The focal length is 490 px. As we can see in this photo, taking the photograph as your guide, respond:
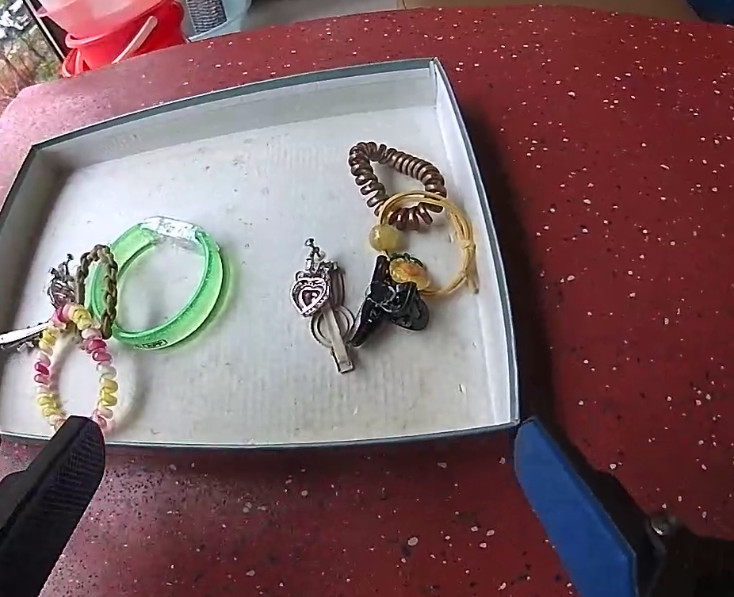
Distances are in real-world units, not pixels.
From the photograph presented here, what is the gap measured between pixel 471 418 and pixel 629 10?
0.674m

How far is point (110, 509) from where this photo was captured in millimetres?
192

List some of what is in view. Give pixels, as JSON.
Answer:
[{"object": "coil tie", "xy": [393, 185]}]

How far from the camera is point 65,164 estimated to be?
0.301 metres

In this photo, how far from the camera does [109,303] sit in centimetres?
21.1

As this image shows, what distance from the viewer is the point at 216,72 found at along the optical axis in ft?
1.134

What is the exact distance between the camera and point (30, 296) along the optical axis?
0.255m

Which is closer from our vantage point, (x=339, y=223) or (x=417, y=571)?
(x=417, y=571)

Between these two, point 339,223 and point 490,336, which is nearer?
point 490,336

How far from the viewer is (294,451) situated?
20.0 centimetres

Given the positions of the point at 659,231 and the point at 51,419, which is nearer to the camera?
the point at 51,419

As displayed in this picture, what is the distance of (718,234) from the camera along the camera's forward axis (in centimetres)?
22.3

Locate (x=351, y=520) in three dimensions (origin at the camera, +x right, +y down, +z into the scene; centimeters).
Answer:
(-0.4, 9.0, 18.3)

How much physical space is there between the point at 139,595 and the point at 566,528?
18.6 cm

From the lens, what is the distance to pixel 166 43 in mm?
922

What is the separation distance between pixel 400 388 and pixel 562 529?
0.400 feet

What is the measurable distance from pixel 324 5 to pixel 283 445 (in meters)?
1.560

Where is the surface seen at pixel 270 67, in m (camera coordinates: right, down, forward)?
(-0.070, -0.175, 0.336)
